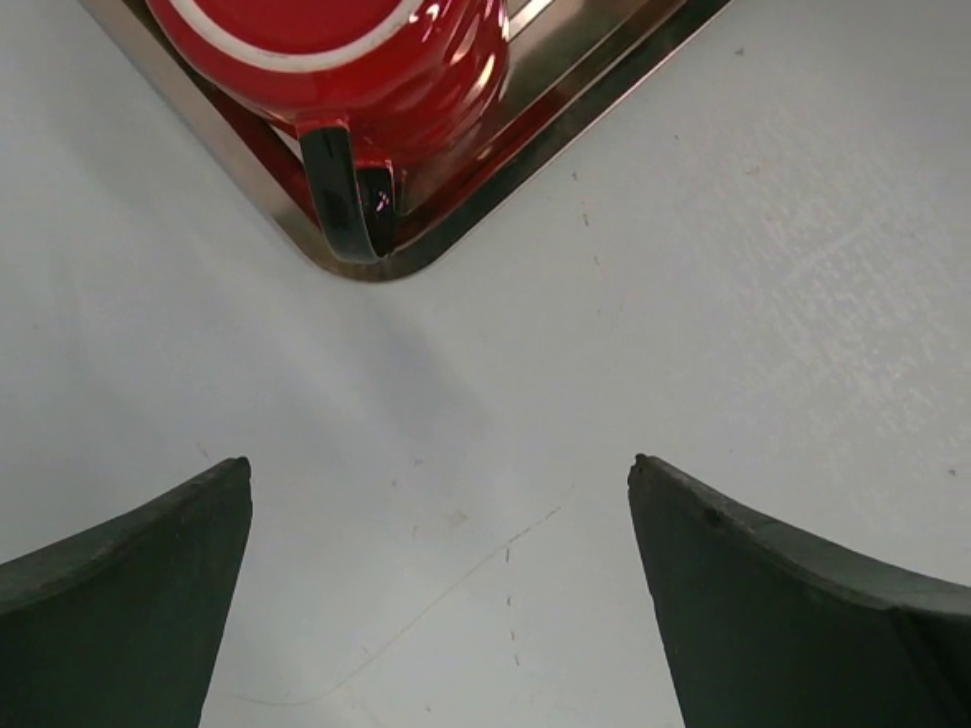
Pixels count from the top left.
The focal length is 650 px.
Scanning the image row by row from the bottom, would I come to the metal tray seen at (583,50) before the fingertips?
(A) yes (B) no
B
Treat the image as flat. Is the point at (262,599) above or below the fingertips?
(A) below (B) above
A
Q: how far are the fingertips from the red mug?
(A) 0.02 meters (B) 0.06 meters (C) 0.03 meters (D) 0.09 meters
D
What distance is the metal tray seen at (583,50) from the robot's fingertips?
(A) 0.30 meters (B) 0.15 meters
B
